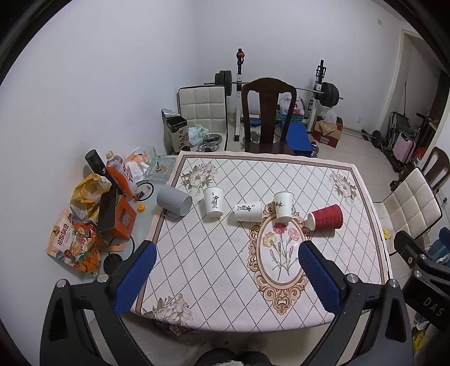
Would 'it's to the left of the grey ribbed cup at x=171, y=198' be a correct hint for locating the red ribbed cup at x=328, y=218 in this photo?
A. yes
B. no
B
Between the claim that the grey ribbed cup at x=171, y=198 is further left than the white paper cup at x=283, y=200 and the claim that the white paper cup at x=283, y=200 is further left than the grey ribbed cup at x=171, y=198, which is correct, the second claim or the first claim?
A. the second claim
B. the first claim
B
